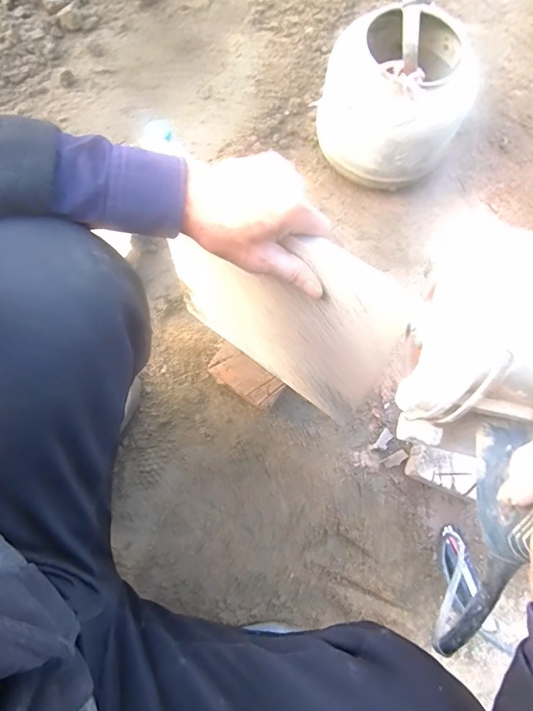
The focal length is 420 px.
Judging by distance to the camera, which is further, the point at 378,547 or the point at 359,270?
the point at 378,547

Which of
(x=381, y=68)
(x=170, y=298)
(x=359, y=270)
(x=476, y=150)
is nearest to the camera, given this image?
(x=359, y=270)

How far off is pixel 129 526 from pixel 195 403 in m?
0.209

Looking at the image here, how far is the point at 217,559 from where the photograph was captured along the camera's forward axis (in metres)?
0.618

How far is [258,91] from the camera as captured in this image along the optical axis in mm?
843

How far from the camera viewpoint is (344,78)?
64.9 centimetres

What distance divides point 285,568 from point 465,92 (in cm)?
75.6

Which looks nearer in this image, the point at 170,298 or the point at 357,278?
the point at 357,278

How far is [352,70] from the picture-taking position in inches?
25.00

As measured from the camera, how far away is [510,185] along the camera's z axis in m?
0.798

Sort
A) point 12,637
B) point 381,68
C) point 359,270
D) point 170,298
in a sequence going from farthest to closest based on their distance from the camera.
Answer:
1. point 170,298
2. point 381,68
3. point 359,270
4. point 12,637

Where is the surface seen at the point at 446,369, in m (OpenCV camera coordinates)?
(0.111, 0.010, 0.262)

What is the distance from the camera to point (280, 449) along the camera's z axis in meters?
0.667

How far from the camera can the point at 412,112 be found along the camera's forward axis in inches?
24.71

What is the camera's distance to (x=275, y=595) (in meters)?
0.610

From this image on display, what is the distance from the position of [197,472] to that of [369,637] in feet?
1.333

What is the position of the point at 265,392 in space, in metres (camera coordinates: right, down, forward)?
(-0.002, 0.057, 0.629)

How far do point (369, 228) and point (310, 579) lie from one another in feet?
1.963

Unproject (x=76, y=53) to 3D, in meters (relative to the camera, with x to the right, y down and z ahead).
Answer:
(-0.379, -0.600, 0.856)

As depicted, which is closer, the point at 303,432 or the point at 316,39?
the point at 303,432

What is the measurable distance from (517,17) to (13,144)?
106.9cm

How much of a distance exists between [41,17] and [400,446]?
1.053 metres

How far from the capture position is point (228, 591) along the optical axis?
606mm
